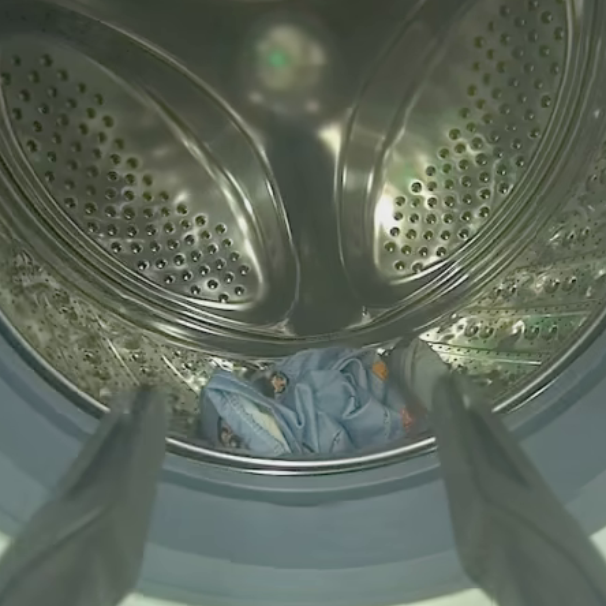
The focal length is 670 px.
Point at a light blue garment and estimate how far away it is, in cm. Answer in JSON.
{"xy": [321, 407], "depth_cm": 41.7}
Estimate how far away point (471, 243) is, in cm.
60.3
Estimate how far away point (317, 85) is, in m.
0.524
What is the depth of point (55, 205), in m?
0.550
